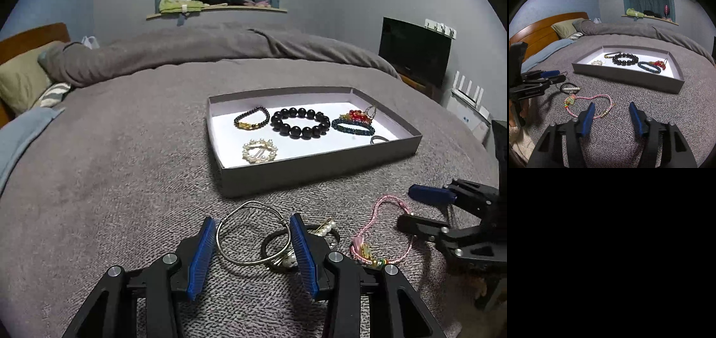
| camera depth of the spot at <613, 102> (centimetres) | 13.4 |
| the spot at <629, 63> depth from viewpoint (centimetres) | 22.6 |
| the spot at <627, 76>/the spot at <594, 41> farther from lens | spot at <594, 41> |
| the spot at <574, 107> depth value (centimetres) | 12.9 |
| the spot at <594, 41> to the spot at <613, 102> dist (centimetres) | 57.6 |
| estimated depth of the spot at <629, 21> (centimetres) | 162.4 |
